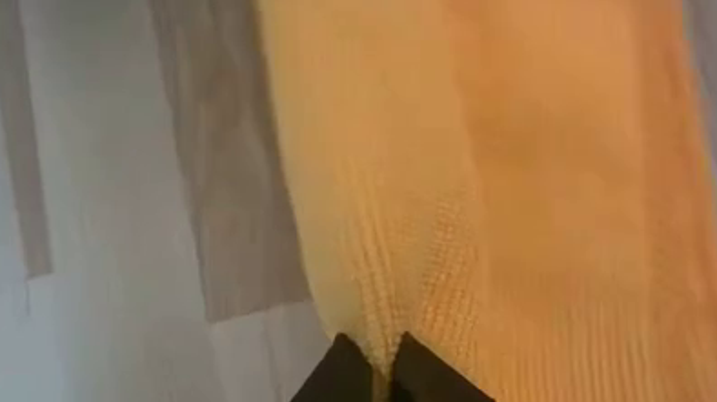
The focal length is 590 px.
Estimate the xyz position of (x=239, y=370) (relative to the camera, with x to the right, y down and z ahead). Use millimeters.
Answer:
(-31, 45, 151)

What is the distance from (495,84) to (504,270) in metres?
0.045

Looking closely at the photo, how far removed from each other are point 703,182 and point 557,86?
1.64 inches

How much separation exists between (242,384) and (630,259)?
0.321ft

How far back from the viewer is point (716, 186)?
0.150m

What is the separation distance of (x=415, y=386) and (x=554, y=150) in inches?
3.19

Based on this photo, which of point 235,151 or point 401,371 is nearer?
point 401,371

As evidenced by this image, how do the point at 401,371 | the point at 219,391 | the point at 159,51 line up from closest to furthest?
the point at 401,371, the point at 219,391, the point at 159,51

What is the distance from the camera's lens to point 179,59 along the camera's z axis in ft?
0.585

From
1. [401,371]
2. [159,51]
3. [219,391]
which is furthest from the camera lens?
[159,51]

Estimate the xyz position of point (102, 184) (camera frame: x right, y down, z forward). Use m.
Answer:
(-0.076, -0.005, 0.170)

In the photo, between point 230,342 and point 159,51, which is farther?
point 159,51

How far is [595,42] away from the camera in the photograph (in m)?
0.153

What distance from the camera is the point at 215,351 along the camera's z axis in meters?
0.153

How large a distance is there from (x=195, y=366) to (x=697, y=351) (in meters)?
0.119

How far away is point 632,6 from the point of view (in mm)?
156

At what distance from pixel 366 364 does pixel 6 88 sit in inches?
6.33

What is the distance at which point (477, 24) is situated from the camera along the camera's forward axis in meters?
0.150

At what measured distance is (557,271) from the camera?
0.436ft

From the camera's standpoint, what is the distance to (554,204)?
0.138m

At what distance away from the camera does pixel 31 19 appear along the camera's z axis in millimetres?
189

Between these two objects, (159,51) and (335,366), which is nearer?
(335,366)

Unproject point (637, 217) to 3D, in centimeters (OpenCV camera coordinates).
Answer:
(6.3, 0.4, 14.0)
